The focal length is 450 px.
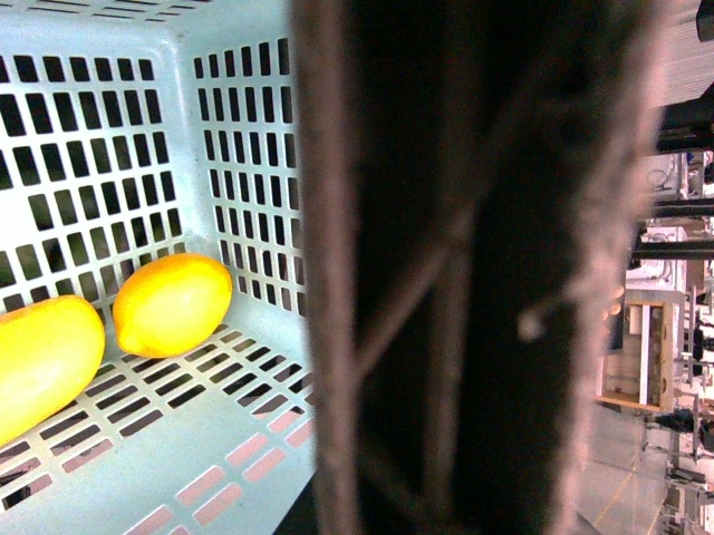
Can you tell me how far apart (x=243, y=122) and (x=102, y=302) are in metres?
0.15

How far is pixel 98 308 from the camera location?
299 mm

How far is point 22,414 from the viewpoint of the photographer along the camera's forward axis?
0.23 m

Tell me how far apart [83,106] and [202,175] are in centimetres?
8.5

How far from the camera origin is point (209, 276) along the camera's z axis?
30.5cm

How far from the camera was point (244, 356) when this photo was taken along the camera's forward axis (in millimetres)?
327

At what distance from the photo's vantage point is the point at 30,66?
0.23 meters

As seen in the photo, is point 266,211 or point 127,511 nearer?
point 127,511

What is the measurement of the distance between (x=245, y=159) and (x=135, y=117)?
0.08 meters

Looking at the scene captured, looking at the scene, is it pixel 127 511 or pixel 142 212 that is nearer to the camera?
pixel 127 511

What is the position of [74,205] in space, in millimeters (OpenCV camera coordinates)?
(-175, -42, 273)

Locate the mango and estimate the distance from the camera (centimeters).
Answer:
[38, 361], 23.7 centimeters

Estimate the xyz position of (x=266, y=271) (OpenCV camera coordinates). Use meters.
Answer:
(-0.065, -0.002, 0.321)

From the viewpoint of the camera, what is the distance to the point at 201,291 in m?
0.30

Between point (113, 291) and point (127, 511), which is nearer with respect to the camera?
point (127, 511)

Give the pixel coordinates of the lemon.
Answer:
(173, 302)

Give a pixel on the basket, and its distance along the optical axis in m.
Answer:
(213, 446), 0.256 m

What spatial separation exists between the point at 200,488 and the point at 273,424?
0.174 feet

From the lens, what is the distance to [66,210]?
27.1 cm

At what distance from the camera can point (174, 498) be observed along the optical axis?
0.742ft
